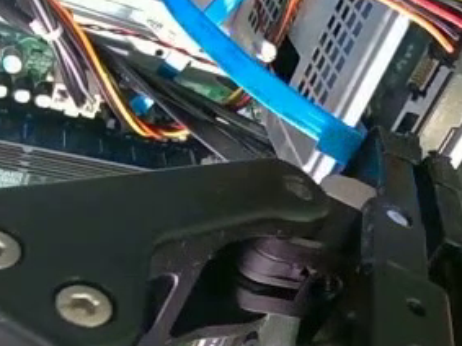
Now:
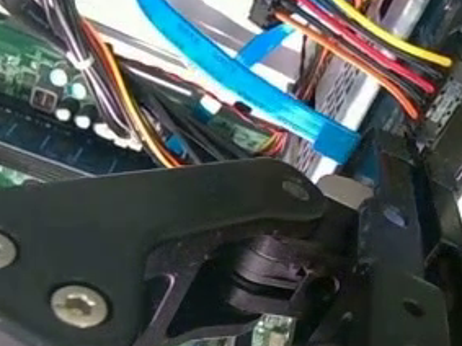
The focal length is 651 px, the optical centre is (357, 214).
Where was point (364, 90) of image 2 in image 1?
[394, 31]
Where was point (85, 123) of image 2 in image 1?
[25, 97]
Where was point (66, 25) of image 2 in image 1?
out of view
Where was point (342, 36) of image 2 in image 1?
out of view
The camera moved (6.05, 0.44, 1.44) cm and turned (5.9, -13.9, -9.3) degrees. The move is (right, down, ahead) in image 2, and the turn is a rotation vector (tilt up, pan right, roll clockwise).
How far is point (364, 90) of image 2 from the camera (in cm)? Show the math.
In image 1: (394, 31)
Lens distortion: small
With the camera's turn undone = (394, 31) rotated by (-5.9, 13.9, 9.3) degrees = (580, 116)
Shift in x = 580 − 364 = 216 px
Pixels from centre = 580 − 357 = 223 px
Depth = (focal length × move right − pixels from centre × move ahead) ÷ shift = (651 × 6.05 − 223 × 1.44) ÷ 216 = (3938.55 − 321.12) ÷ 216 = 3617.43 ÷ 216 = 16.7 cm
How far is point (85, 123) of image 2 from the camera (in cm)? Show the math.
In image 1: (25, 97)
Lens distortion: small
With the camera's turn undone = (25, 97) rotated by (-5.9, 13.9, 9.3) degrees = (223, 137)
Shift in x = 223 − 85 = 138 px
Pixels from centre = 223 − 357 = -134 px
Depth = (focal length × move right − pixels from centre × move ahead) ÷ shift = (651 × 6.05 − (-134) × 1.44) ÷ 138 = (3938.55 − (-192.96)) ÷ 138 = 4131.51 ÷ 138 = 29.9 cm
